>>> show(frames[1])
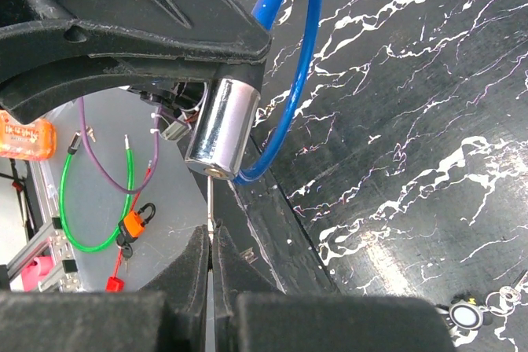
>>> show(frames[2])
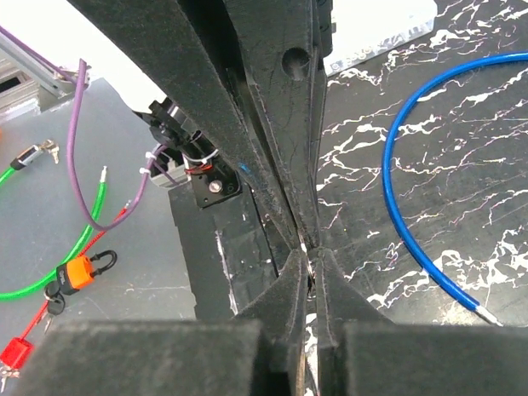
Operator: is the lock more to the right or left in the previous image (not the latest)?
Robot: Left
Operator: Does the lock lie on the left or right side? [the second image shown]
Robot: Left
